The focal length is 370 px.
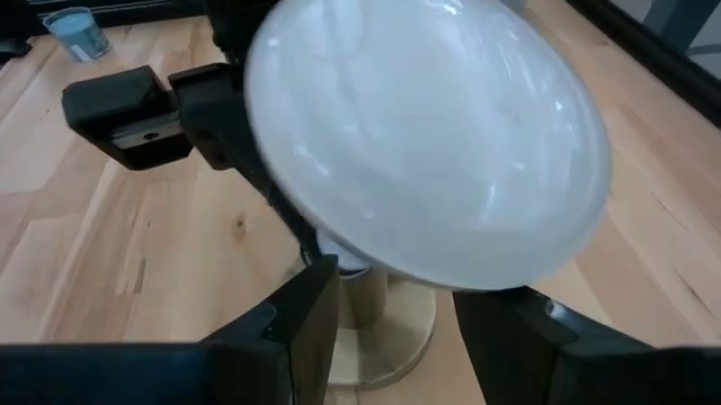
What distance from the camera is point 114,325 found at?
0.746 ft

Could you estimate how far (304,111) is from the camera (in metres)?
0.080

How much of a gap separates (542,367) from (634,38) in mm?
453

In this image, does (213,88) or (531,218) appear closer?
(531,218)

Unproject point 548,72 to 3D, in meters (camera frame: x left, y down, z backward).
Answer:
(-0.046, -0.033, -0.090)

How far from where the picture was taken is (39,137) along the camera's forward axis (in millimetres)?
348

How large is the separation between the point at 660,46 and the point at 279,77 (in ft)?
1.449

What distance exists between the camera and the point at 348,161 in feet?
0.255

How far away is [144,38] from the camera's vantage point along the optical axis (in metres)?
0.461

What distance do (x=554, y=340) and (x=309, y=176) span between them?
0.054 meters

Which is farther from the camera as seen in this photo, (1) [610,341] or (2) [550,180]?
(2) [550,180]

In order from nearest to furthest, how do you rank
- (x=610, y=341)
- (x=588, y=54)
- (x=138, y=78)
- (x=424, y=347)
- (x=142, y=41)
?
(x=610, y=341) → (x=138, y=78) → (x=424, y=347) → (x=588, y=54) → (x=142, y=41)

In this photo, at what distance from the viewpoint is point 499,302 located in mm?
78

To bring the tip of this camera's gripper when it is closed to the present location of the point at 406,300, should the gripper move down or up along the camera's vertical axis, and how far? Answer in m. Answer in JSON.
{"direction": "down", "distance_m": 0.038}

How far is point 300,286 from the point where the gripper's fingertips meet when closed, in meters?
0.036

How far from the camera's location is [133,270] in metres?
0.252

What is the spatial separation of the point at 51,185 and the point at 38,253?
74 mm

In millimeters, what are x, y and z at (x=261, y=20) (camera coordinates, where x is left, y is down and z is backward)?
(41, -76, -150)

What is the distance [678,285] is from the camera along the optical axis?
224 millimetres

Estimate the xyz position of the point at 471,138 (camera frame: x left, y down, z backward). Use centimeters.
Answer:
(-2.4, -1.5, -8.2)

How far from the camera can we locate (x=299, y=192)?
0.077m

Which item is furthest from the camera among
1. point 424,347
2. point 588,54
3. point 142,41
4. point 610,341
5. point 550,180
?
point 142,41

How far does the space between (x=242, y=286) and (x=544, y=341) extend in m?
0.210

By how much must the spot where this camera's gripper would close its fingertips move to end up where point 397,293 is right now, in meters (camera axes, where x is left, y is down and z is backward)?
(-0.011, 0.034, -0.110)

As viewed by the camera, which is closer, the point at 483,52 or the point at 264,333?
the point at 264,333

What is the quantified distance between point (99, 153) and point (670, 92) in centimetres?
52.9

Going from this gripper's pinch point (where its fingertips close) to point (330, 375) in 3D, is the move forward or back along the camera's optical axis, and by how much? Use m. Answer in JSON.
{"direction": "forward", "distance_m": 0.083}
